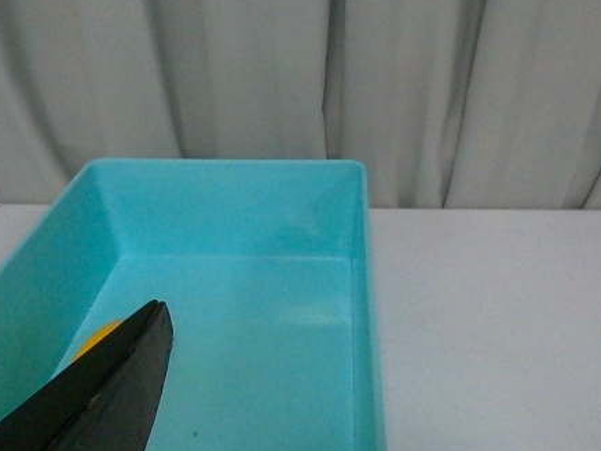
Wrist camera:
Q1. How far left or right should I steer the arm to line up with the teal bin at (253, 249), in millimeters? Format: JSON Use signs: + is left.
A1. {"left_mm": 79}

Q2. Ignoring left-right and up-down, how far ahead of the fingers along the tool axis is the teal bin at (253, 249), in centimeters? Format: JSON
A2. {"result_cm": 31}

